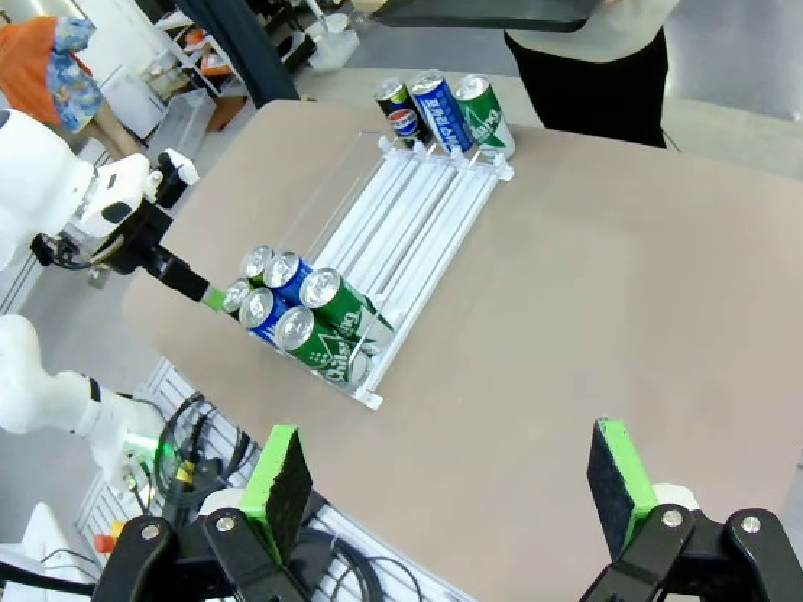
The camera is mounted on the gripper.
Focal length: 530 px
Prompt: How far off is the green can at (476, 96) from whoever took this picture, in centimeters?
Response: 66.4 centimeters

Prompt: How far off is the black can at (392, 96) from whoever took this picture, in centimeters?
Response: 76.3 centimeters

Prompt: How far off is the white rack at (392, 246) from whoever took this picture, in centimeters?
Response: 74.6 centimeters

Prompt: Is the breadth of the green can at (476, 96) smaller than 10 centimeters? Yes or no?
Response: yes

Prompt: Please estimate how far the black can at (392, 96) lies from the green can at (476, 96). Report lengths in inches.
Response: 6.3 inches

